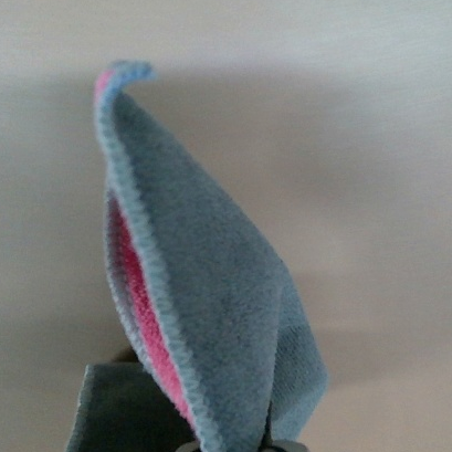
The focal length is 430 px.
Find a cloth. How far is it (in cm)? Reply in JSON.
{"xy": [210, 306], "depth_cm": 11.9}
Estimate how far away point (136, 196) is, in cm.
10.6
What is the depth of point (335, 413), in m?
0.267
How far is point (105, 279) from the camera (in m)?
0.231
